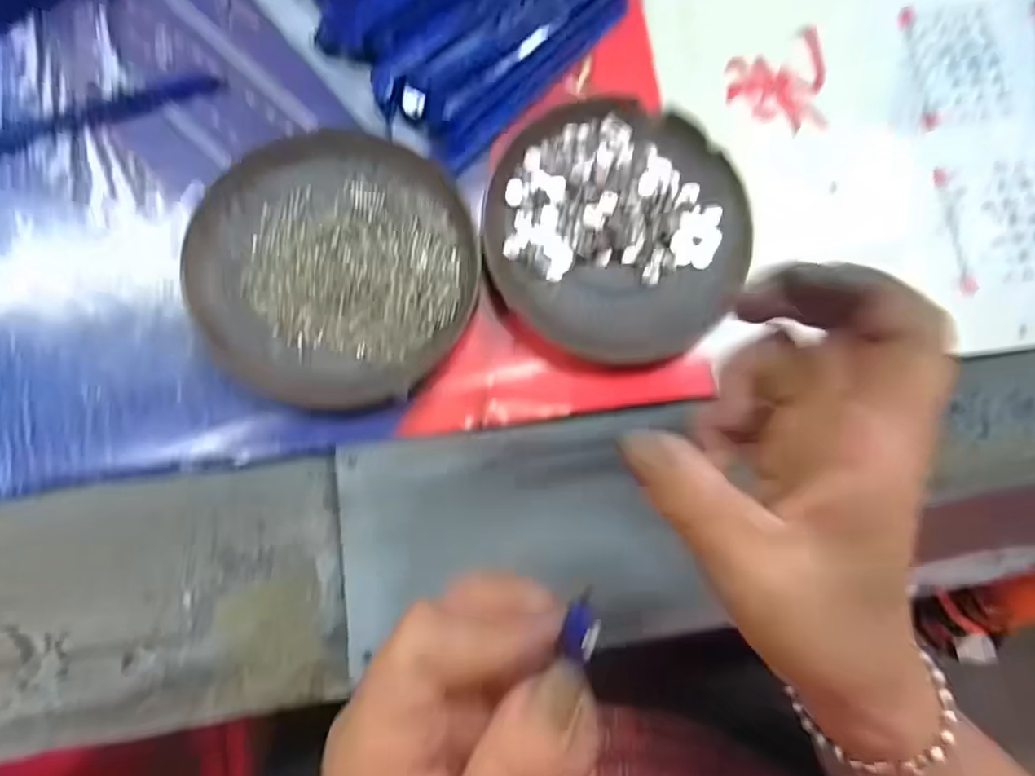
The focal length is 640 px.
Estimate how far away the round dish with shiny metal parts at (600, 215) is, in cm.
28.1
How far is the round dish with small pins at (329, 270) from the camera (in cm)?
27.2
